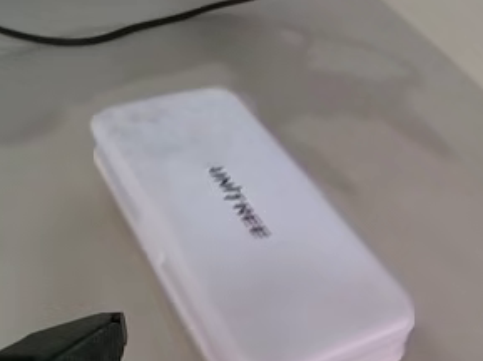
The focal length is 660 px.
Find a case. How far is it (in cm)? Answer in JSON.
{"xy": [294, 313], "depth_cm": 26.5}
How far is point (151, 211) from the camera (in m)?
0.302
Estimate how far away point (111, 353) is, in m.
0.096
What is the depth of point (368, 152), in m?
0.393
